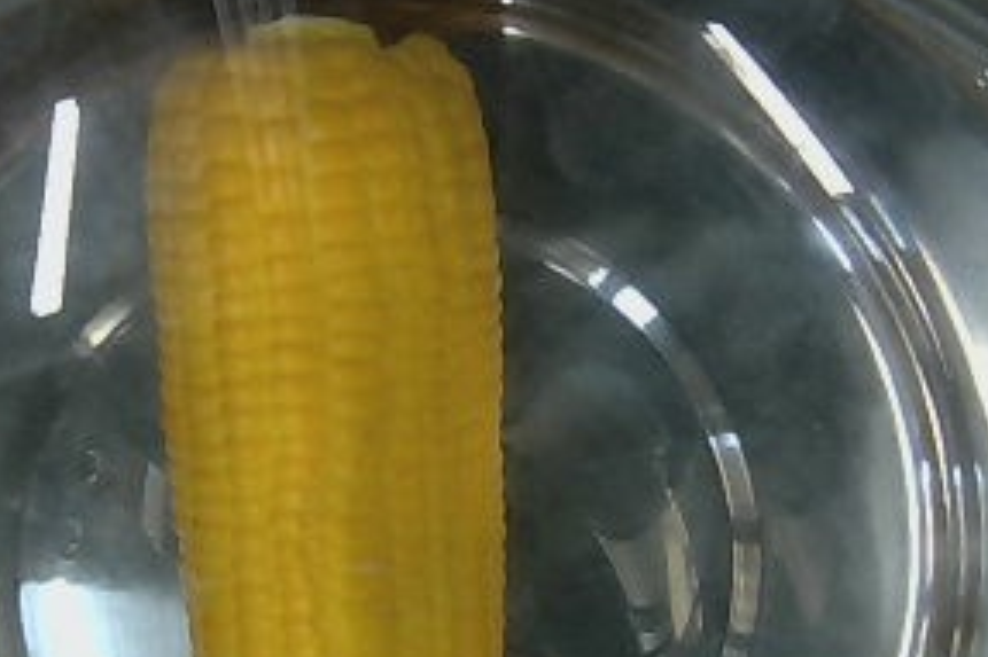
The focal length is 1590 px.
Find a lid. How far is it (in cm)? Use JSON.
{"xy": [955, 493], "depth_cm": 26.0}
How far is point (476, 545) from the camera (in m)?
0.233
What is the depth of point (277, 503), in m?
0.225
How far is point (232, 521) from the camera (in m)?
0.230
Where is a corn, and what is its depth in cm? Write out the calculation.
Pixel: (321, 184)
Endpoints: (162, 407), (502, 382)
Span in the image = sqrt((502 - 162)^2 + (407 - 382)^2) = 341 px
Actual span ≈ 5.0 cm
Depth = focal length * actual span / span in the image = 1590 * 5.0 / 341 = 23.3 cm
